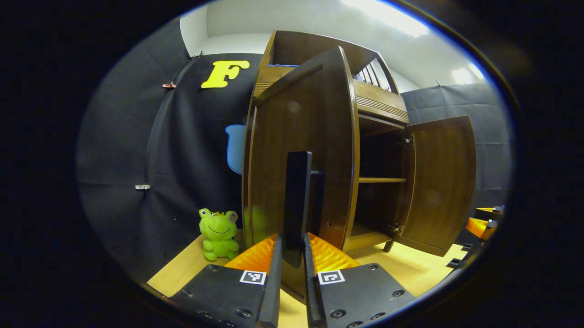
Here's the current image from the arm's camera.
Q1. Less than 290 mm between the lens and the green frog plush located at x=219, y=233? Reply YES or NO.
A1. NO

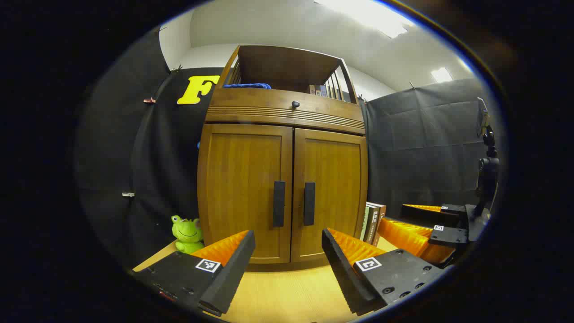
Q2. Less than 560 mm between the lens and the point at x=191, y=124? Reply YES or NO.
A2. NO

